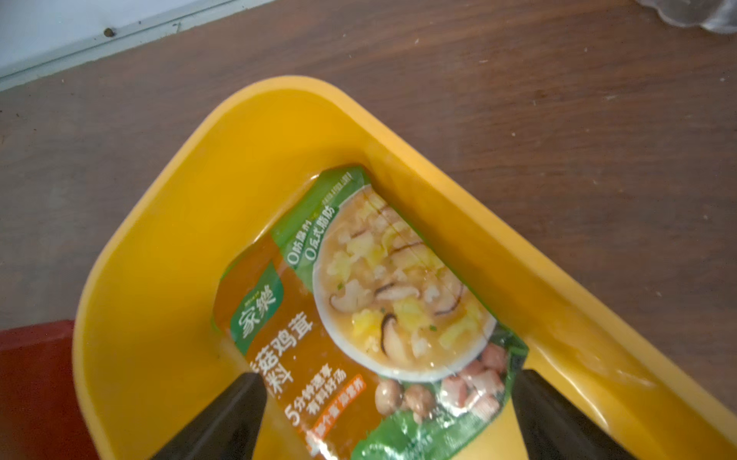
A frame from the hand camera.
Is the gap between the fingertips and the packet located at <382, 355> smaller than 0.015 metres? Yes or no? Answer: no
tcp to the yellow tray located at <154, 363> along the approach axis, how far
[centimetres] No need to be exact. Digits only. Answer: 3
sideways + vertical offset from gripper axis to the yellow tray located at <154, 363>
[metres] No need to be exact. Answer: 0.12 left, 0.03 down
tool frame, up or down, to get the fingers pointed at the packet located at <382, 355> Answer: down
